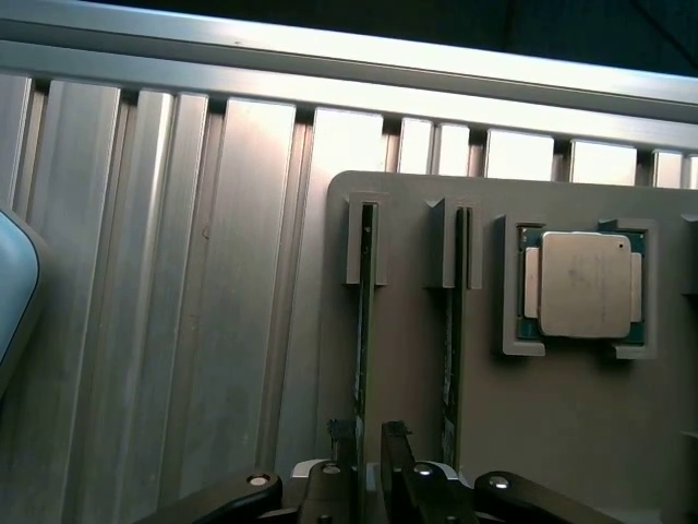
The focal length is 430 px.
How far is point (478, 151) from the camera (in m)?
0.200
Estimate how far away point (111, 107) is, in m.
0.194
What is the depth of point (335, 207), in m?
0.188
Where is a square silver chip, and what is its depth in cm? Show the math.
Location: (585, 266)
Endpoints: (585, 338), (587, 233)
Size in the image = √((587 - 585)² + (338 - 233)²) = 105 px
Real size ≈ 4.2 cm
Depth = focal length × real size / size in the image = 430 × 4.2 / 105 = 17.2 cm
